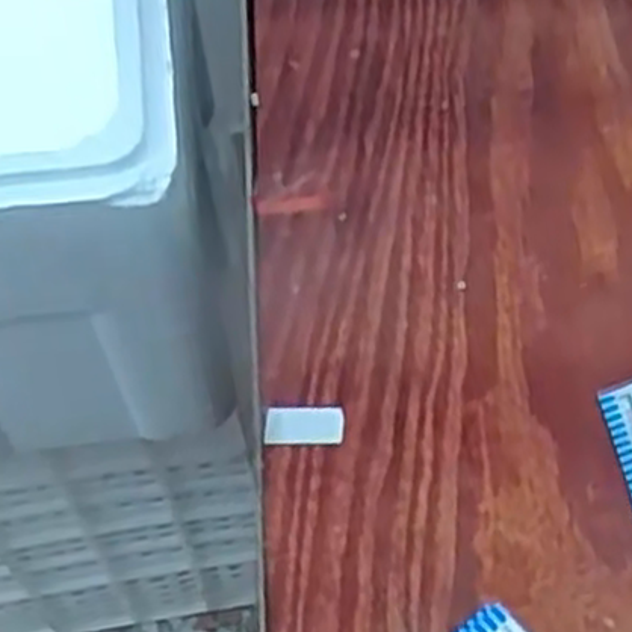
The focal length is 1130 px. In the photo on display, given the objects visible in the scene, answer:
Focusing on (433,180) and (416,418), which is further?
(433,180)

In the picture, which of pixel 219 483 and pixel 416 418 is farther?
pixel 219 483

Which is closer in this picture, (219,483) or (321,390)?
(321,390)

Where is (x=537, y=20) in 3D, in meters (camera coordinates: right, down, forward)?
(0.119, -0.155, 0.622)

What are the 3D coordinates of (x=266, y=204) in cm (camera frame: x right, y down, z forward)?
(-2.2, -5.2, 55.8)

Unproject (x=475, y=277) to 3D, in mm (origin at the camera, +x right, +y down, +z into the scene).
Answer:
(73, -17, 519)

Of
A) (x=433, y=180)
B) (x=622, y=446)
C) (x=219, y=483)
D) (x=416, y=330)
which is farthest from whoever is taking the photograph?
(x=219, y=483)

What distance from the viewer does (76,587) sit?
102.3 centimetres

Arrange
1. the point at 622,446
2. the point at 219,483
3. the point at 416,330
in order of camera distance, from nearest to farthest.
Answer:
1. the point at 622,446
2. the point at 416,330
3. the point at 219,483

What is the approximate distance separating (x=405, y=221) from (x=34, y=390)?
24.7 centimetres

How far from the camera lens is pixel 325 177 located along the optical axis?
56.2 cm

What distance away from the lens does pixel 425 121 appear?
22.89 inches

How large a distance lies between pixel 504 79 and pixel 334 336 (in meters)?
0.182

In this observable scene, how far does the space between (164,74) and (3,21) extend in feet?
1.441

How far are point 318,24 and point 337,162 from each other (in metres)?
0.099

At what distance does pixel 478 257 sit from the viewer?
0.524m

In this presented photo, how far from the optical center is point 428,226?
54.3 centimetres

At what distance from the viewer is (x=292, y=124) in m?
0.591

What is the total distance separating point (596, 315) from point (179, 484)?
0.480 meters

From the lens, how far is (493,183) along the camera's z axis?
0.550 meters

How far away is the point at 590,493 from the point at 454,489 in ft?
0.182

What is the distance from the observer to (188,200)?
56.5 centimetres

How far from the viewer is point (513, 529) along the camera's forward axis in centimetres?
44.4
